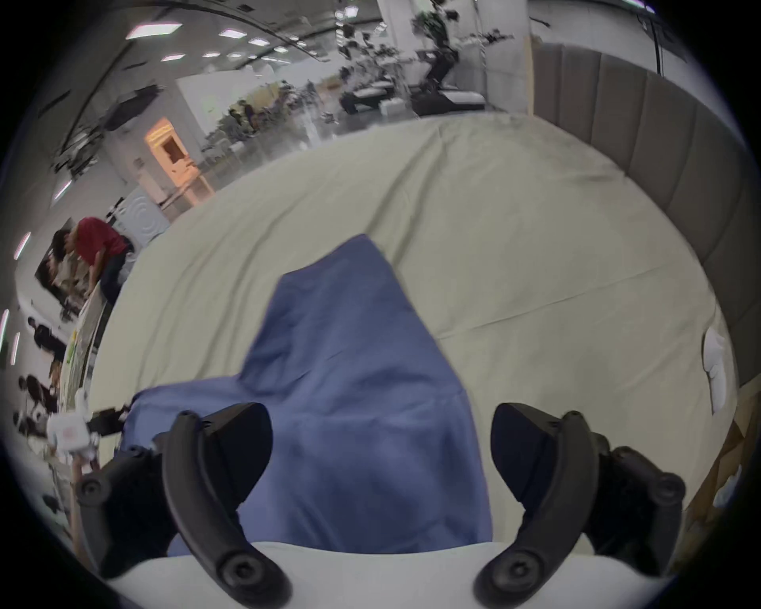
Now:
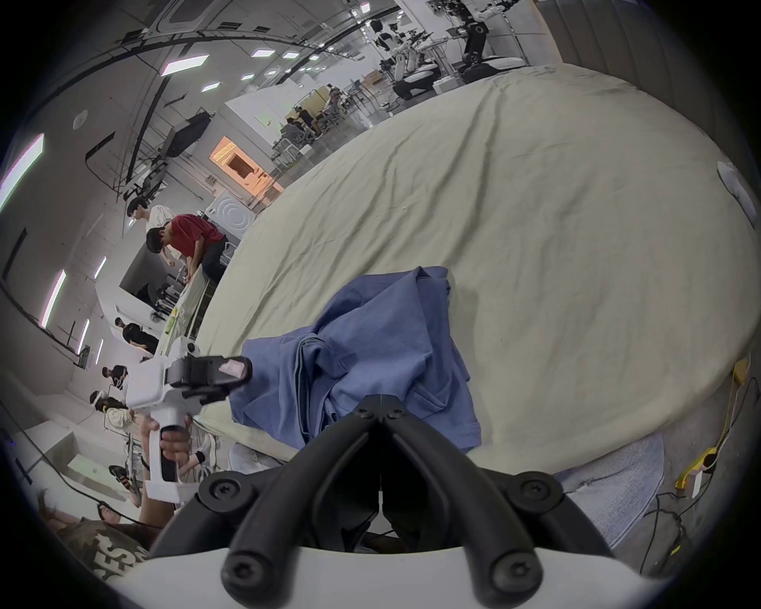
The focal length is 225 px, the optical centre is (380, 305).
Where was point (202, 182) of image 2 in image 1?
[130, 163]
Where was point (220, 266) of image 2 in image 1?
[117, 286]
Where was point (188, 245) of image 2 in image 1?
[90, 255]
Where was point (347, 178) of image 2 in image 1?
[210, 259]
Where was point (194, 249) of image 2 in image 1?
[94, 261]
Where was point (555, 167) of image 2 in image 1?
[473, 404]
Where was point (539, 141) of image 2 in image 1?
[469, 311]
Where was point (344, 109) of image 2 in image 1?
[289, 109]
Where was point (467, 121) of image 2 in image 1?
[373, 205]
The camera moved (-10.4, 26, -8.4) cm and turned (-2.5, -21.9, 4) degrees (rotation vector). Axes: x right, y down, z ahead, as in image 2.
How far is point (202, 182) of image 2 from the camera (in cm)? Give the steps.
Match in image 1: (130, 163)
Lens distortion: too large to triangulate
Depth by eye ≈ 520.3 cm
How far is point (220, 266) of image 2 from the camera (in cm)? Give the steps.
Match in image 1: (117, 286)
Lens distortion: too large to triangulate
Depth by eye ≈ 163.9 cm
